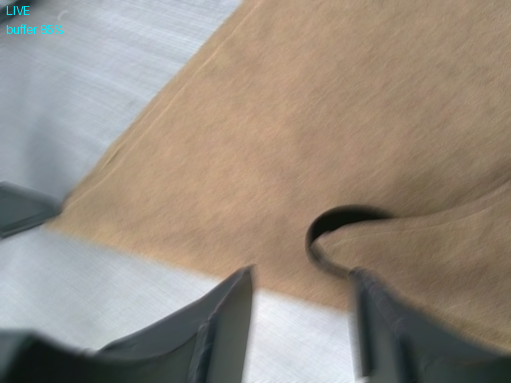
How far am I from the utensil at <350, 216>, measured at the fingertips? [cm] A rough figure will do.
7 centimetres
